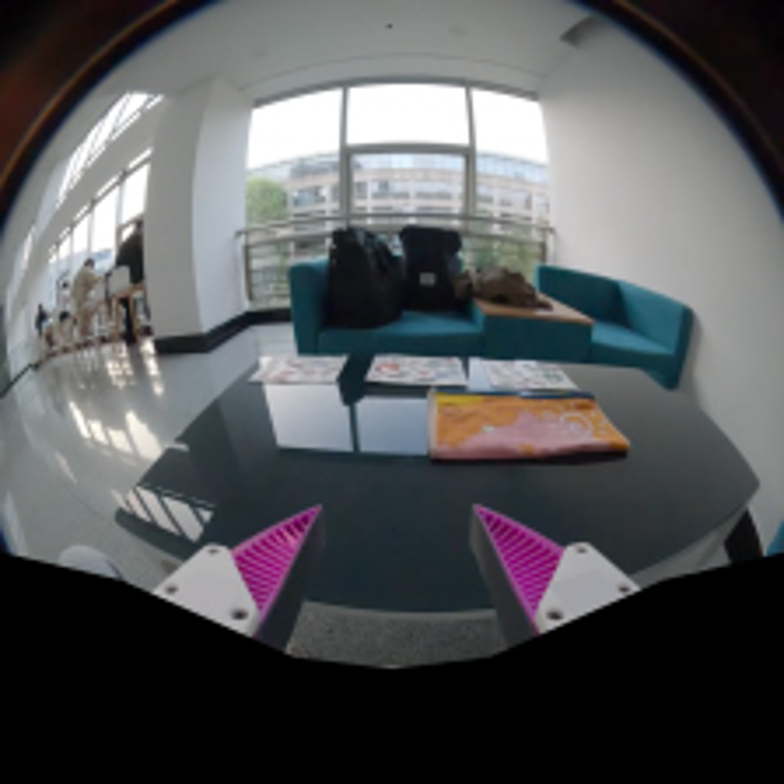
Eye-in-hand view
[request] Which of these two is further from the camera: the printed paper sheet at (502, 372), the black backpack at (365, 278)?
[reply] the black backpack
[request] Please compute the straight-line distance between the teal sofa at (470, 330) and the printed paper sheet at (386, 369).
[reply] 0.508 meters
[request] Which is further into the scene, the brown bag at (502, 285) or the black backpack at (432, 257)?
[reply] the black backpack
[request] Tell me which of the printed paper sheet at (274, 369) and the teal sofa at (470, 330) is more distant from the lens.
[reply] the teal sofa
